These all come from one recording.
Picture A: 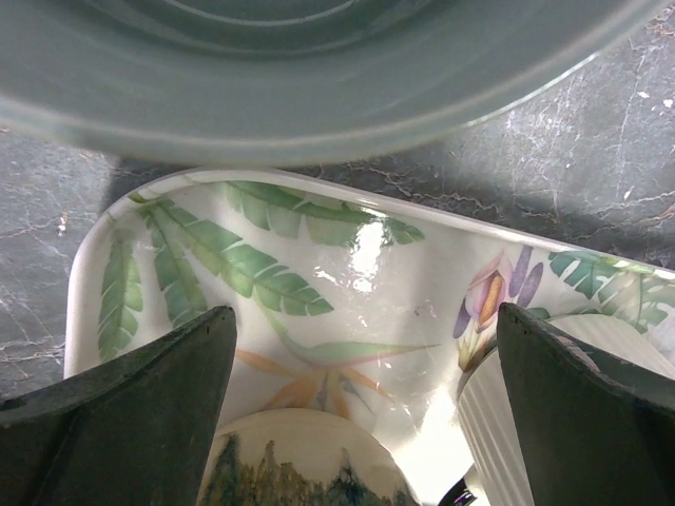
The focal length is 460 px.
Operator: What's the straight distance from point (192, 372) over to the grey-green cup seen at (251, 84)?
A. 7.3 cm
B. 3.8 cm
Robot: A.
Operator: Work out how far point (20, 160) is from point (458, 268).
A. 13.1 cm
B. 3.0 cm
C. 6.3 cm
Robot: A.
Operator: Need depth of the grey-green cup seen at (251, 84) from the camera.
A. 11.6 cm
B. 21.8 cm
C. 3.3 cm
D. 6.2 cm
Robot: A.
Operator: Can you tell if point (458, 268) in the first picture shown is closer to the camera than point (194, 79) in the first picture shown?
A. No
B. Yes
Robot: A.
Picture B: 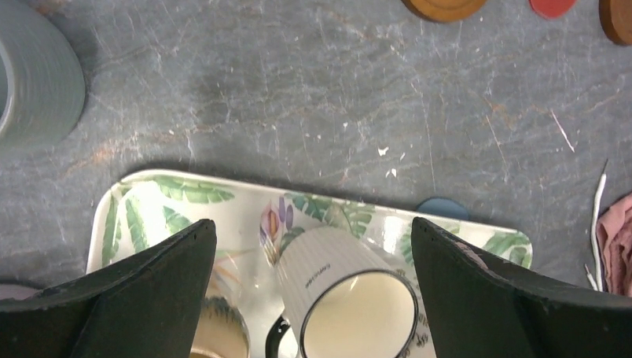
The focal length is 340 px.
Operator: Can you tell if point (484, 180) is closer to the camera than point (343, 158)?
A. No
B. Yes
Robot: A.
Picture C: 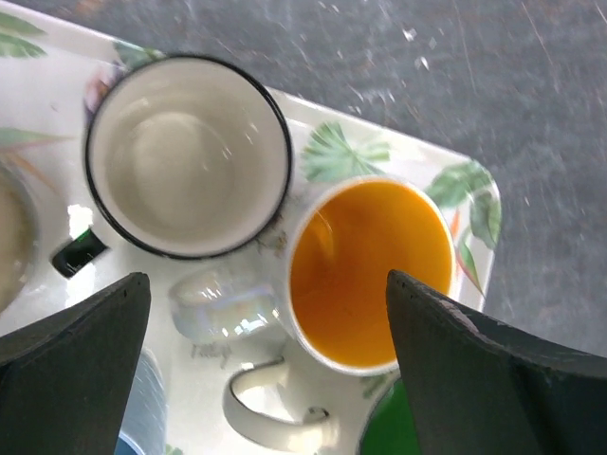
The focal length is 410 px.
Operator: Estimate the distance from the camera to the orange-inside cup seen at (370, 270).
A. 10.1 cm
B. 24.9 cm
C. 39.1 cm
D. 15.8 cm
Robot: B.
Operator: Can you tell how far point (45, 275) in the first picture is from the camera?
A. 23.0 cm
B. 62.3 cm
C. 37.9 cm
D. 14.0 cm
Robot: D.
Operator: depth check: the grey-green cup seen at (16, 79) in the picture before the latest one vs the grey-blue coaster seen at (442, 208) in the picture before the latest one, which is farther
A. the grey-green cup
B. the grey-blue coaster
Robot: B.
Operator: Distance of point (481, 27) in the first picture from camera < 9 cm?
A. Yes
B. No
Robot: B.
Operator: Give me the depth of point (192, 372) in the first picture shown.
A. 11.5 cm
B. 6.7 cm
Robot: A.
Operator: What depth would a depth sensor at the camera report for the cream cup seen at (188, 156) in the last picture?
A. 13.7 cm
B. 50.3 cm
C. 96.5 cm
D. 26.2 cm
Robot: D.
